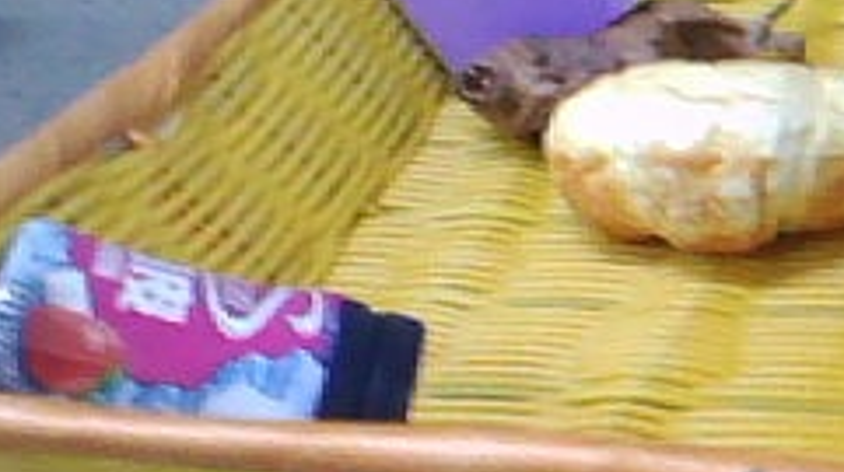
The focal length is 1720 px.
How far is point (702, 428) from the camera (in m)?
0.379
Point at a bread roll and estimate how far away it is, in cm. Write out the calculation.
Pixel: (730, 155)
Endpoints: (728, 64), (728, 249)
Span in the image = 249 - 64 = 185 px
True span ~ 4.7 cm
Distance = focal length * true span / span in the image = 1720 * 4.7 / 185 = 43.7 cm
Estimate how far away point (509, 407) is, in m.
0.389
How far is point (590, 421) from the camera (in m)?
0.381
